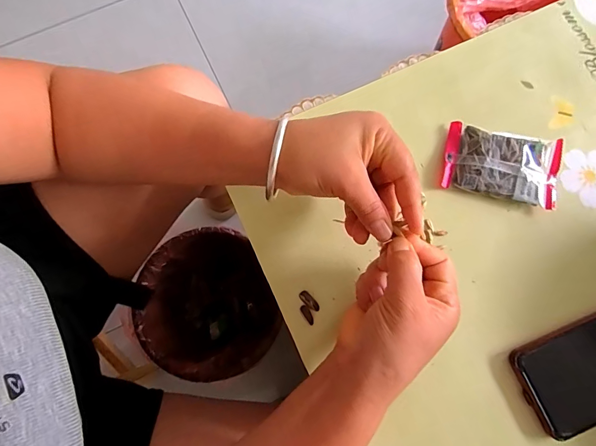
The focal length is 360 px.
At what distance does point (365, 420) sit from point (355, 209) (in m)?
0.143

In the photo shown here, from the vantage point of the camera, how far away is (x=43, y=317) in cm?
27.4

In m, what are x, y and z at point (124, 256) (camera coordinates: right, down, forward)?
(-0.212, 0.041, 0.445)

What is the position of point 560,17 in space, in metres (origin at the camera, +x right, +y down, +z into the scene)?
(0.279, -0.218, 0.386)

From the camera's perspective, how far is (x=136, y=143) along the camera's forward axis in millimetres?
288

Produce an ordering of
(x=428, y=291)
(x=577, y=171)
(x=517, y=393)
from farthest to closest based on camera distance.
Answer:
1. (x=577, y=171)
2. (x=517, y=393)
3. (x=428, y=291)

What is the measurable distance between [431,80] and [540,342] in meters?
0.263

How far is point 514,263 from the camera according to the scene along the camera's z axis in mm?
337

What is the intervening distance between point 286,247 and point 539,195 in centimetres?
23.9

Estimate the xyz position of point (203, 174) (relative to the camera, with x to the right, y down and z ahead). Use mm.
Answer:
(-76, -39, 292)

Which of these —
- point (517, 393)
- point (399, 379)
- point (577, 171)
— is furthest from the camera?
point (577, 171)

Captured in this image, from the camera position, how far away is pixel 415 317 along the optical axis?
9.54 inches

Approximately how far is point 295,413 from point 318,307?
0.291 feet

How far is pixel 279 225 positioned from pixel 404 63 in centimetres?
21.5

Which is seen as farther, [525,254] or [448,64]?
[448,64]

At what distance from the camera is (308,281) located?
0.327 metres

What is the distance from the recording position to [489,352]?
318 millimetres

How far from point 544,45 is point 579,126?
0.309 feet

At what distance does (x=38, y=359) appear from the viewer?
25.2cm

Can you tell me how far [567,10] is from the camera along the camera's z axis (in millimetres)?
390

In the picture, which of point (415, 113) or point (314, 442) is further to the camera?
point (415, 113)

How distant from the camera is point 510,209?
1.132ft

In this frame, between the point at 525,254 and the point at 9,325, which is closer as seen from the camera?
the point at 9,325
